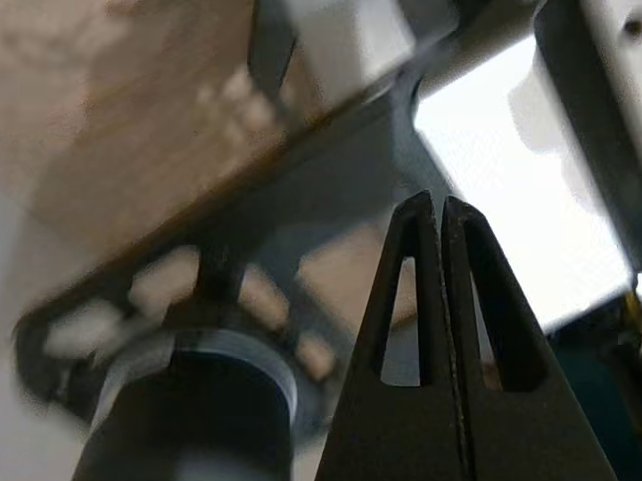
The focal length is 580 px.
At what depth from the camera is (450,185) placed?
0.832 feet

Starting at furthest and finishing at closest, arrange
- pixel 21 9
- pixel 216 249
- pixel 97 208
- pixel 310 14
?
1. pixel 97 208
2. pixel 21 9
3. pixel 310 14
4. pixel 216 249

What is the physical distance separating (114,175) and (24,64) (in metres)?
0.193

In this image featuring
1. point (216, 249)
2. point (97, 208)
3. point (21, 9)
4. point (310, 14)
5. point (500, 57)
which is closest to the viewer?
point (500, 57)

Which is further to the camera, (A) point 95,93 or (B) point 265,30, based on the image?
(A) point 95,93

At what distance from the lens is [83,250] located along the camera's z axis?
100.1cm

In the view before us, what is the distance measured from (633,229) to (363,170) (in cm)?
14.2

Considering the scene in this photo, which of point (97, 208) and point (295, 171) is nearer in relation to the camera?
point (295, 171)

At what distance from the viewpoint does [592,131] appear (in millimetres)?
243

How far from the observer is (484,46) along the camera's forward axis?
221 mm

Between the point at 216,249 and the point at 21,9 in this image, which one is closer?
the point at 216,249

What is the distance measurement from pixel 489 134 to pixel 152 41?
65.0 cm

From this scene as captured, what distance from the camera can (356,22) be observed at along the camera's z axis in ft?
1.625

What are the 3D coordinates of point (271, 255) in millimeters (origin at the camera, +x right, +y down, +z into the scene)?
(-23, 6, 280)

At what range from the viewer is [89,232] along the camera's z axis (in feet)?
3.218

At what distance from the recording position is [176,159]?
2.987ft

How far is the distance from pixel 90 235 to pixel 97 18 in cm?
36.8

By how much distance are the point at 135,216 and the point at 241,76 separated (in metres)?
0.305

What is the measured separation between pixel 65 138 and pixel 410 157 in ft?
2.439

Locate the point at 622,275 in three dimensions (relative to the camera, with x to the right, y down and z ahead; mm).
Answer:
(160, 19, 293)

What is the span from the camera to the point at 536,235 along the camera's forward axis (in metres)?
0.271

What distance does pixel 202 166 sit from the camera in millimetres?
923

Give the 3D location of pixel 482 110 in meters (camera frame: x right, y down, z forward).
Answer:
(0.066, -0.054, 0.232)
